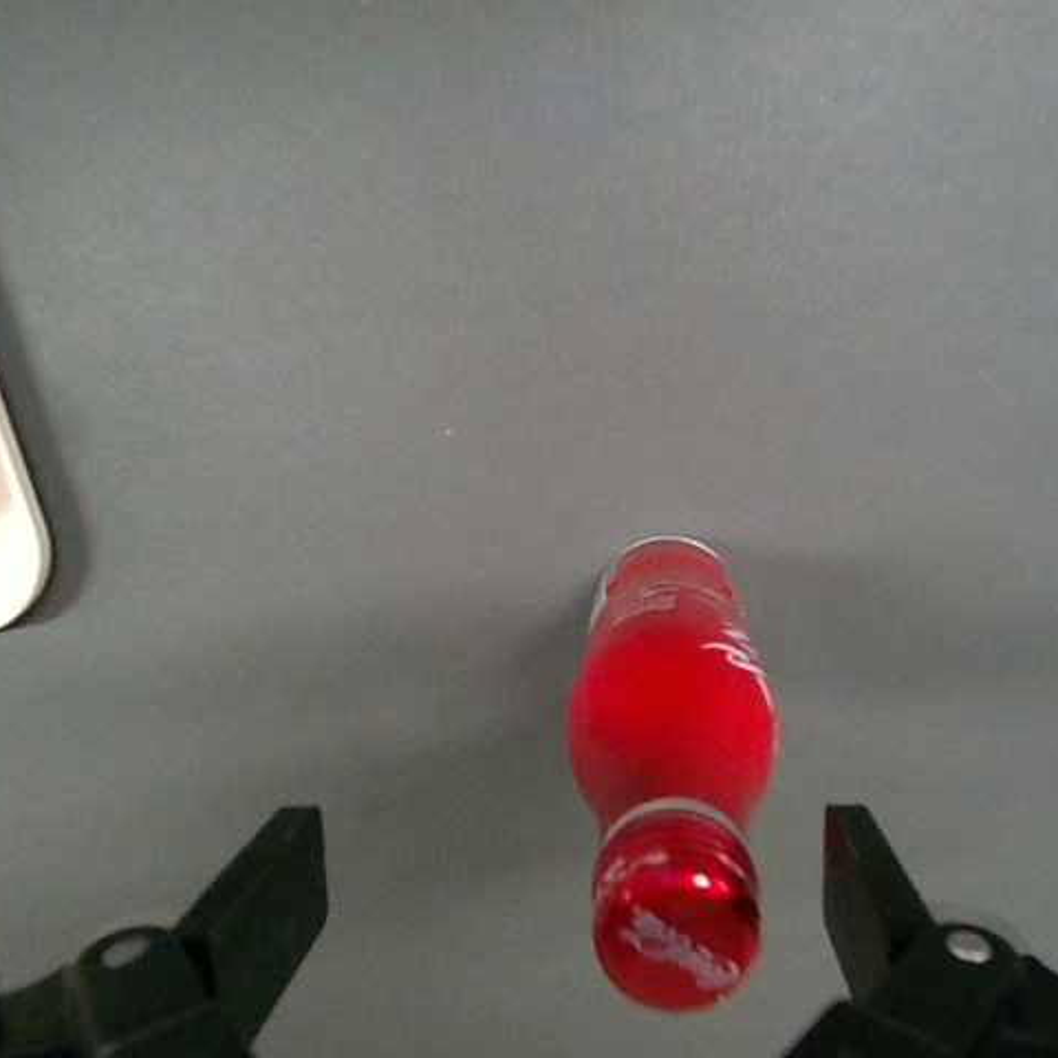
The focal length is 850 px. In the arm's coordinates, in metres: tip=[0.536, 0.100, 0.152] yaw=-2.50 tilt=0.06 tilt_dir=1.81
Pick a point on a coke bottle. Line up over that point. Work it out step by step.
Coke bottle: at (668, 699)
Where the gripper would land: (573, 770)
Gap right in the picture ≈ 0.019 m
Gap up in the picture ≈ 0.016 m
Picture right, in the arm's axes = (cos(yaw), sin(yaw)) = (cos(-2.50), sin(-2.50)) = (-0.801, -0.598)
Picture up, in the arm's axes = (-sin(yaw), cos(yaw)) = (0.598, -0.801)
Move = gap right · picture right + gap up · picture up = 0.019 · (-0.801, -0.598) + 0.016 · (0.598, -0.801) = (-0.006, -0.024) m
New position = tip + move = (0.536, 0.100) + (-0.006, -0.024) = (0.530, 0.076) m
Length of the move = √((-0.006)² + (-0.024)²) = 0.025 m
Already lined up (within 0.02 m)? 0.025 ≥ 0.02, so no
